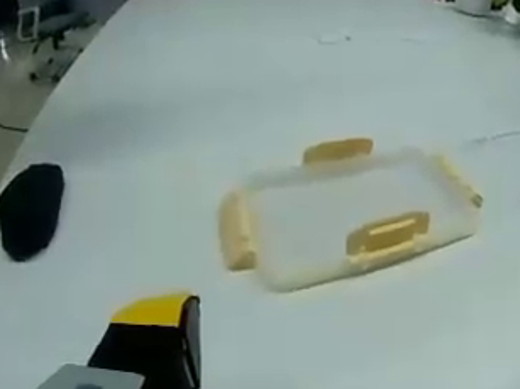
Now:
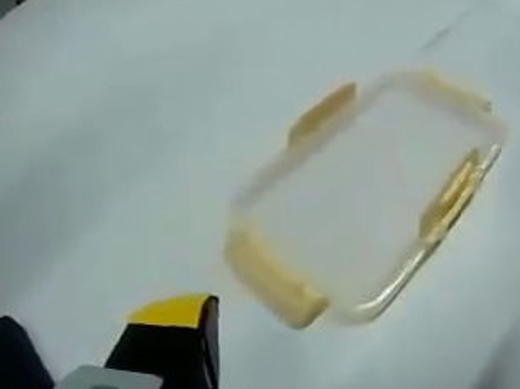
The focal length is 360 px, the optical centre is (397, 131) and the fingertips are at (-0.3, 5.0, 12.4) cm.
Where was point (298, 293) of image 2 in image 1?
[240, 242]
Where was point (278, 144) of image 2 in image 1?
[296, 161]
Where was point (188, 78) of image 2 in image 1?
[270, 98]
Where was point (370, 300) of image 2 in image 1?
[288, 279]
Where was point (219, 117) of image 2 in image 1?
[272, 130]
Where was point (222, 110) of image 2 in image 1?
[277, 127]
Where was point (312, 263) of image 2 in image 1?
[268, 239]
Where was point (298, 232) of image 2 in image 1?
[273, 217]
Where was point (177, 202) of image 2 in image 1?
[210, 164]
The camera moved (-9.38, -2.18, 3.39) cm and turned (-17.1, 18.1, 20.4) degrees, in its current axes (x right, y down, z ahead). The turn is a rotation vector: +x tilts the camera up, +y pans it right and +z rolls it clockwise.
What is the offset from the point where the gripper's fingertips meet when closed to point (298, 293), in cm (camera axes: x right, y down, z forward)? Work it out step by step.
In image 1: (240, 242)
Lens distortion: large, but it mostly cancels out here
Corrected for the turn = (240, 242) rotated by (17.1, -18.1, -20.4) degrees = (138, 217)
Disparity in x = 138 − 298 = -160 px
Pixels from centre = 138 − 397 = -259 px
Depth = (focal length × move right − pixels from centre × move ahead) / disparity = (360 × (-9.38) − (-259) × 3.39) / (-160) = (-3376.8 − (-878.01)) / (-160) = -2498.79 / (-160) = 15.6 cm
Right of the camera ≈ -4.7 cm
Down from the camera ≈ 7.8 cm
From the fingertips = (right, down, depth) − fingertips = (-4.7, 7.8, 15.6) − (-0.3, 5.0, 12.4) = (-4.4, 2.8, 3.2) cm
Between the fingers? no
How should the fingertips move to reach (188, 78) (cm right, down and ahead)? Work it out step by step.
In image 1: (270, 98)
Lens distortion: too large to triangulate
Depth ≈ 28.1 cm
Right of the camera ≈ -18.7 cm
Down from the camera ≈ -4.7 cm
From the fingertips = (right, down, depth) − fingertips = (-18.7, -4.7, 28.1) − (-0.3, 5.0, 12.4) = (-18.4, -9.7, 15.7) cm
Between the fingers? no
